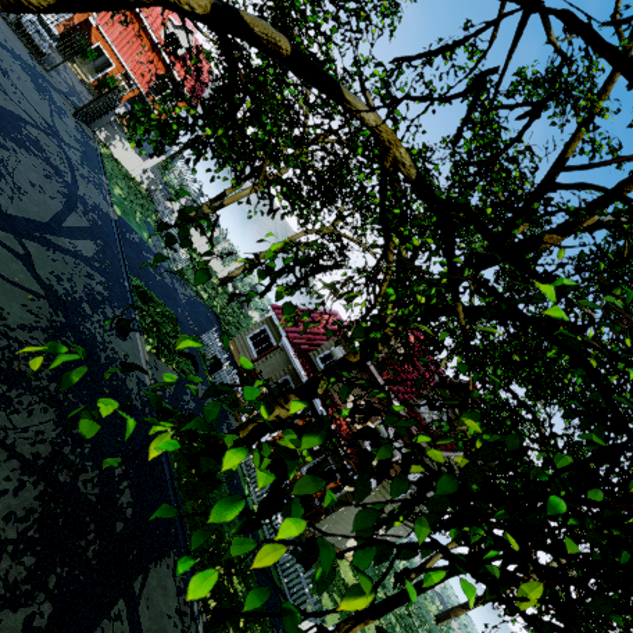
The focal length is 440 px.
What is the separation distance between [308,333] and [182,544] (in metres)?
16.8

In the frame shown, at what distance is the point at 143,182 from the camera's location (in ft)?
104

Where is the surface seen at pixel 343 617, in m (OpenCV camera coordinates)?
(1.06, 11.62, 15.98)

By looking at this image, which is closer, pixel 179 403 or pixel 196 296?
pixel 179 403

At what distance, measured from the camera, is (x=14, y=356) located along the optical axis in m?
8.87

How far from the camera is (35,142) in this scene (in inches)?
697

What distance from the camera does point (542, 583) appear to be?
1931mm

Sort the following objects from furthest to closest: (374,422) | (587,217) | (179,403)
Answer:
(374,422), (179,403), (587,217)

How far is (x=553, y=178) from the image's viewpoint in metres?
12.5

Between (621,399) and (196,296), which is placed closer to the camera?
(621,399)

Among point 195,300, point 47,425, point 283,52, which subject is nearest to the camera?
point 283,52

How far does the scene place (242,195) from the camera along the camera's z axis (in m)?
33.4

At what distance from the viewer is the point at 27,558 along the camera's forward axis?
6250 mm

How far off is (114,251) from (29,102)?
7542mm

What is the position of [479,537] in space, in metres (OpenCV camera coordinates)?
(0.91, 1.23, 2.29)

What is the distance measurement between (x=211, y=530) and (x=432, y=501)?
117cm

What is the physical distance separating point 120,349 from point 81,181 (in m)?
10.3

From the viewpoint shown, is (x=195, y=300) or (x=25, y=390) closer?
(x=25, y=390)

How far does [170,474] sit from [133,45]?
37.8 meters

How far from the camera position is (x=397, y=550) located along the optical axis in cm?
207

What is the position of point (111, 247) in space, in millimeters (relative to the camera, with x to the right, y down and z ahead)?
(-7940, -2554, 18407)

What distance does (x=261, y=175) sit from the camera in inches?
1312

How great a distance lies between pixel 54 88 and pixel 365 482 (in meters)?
30.7
